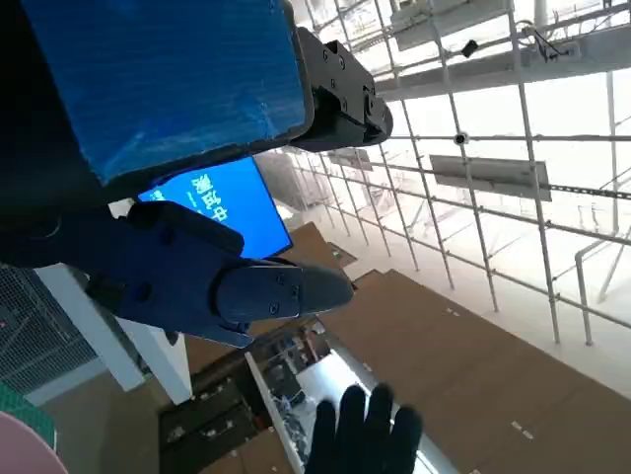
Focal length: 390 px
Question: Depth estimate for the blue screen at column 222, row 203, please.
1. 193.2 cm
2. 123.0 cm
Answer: 2

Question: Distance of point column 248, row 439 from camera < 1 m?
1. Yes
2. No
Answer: 2

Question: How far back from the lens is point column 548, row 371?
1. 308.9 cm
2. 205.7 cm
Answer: 2

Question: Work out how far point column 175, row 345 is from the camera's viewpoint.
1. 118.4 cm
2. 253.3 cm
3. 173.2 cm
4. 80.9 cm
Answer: 1

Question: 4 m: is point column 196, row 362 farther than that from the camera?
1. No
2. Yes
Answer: 1

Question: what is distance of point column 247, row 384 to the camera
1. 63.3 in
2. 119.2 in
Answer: 2

